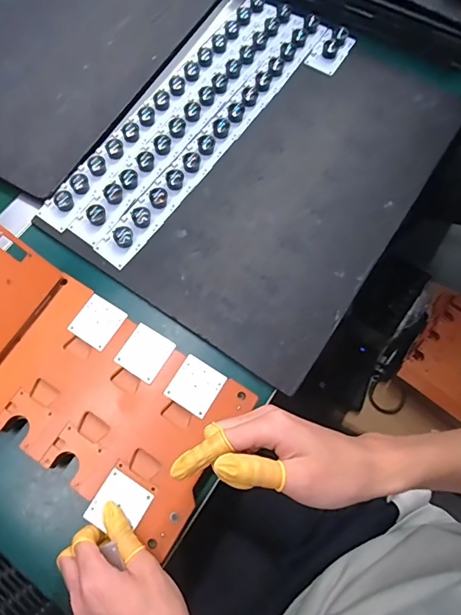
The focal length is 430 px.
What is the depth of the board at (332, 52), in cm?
61.1
